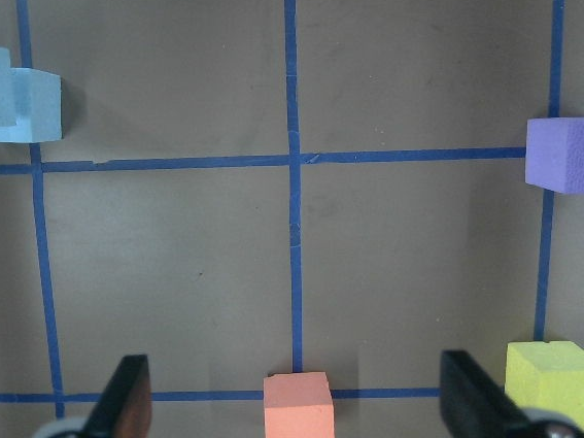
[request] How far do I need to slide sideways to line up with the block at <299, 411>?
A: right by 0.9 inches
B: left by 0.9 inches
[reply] A
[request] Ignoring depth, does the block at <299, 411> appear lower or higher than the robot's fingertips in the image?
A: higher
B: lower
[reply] B
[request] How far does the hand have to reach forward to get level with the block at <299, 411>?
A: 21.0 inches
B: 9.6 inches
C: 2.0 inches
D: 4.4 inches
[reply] B
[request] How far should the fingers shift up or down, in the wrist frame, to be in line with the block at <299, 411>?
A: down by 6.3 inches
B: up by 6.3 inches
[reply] A
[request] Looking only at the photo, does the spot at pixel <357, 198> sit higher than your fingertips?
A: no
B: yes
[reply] B
